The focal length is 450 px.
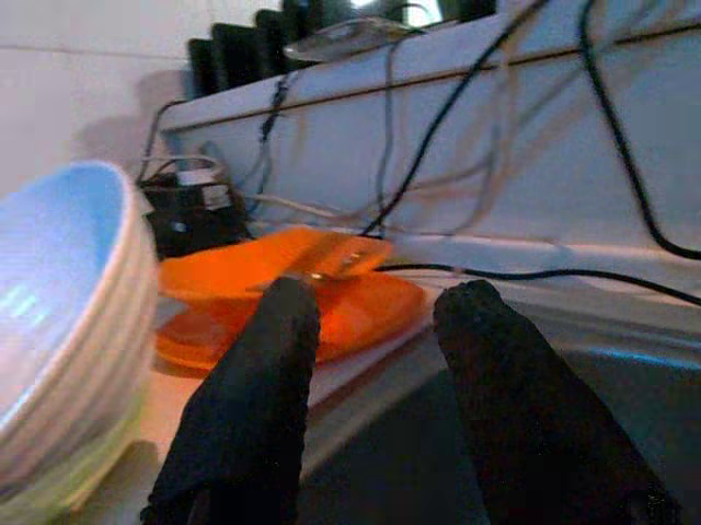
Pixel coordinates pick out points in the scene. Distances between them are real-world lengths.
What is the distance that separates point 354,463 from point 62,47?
2.644 feet

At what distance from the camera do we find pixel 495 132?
1.292ft

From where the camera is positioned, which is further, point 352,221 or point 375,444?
point 352,221

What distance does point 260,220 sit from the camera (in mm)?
697

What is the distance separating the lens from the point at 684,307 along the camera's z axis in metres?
0.330

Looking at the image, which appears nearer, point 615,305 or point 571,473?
point 571,473

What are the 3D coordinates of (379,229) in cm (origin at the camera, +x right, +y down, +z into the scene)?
(3.6, -3.6, 50.9)

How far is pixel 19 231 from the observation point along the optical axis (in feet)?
0.771

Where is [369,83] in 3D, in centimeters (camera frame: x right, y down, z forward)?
(2.2, -18.7, 46.2)

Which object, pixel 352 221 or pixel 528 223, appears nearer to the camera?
pixel 528 223

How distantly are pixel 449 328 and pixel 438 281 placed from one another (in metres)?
0.353

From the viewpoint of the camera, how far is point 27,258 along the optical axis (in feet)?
0.780

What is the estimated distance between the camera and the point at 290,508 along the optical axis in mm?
65

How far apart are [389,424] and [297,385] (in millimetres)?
216

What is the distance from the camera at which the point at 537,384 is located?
0.068 meters

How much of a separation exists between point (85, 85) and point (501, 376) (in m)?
0.871

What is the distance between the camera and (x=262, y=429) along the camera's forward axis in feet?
0.201

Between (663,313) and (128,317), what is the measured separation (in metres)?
0.359

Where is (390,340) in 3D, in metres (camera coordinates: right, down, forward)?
(0.033, 0.063, 0.342)

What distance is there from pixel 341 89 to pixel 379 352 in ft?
1.016

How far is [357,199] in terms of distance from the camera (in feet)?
1.731

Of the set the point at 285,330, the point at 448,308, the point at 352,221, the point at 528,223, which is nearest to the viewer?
the point at 285,330

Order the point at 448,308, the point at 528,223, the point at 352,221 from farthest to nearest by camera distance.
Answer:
the point at 352,221 → the point at 528,223 → the point at 448,308
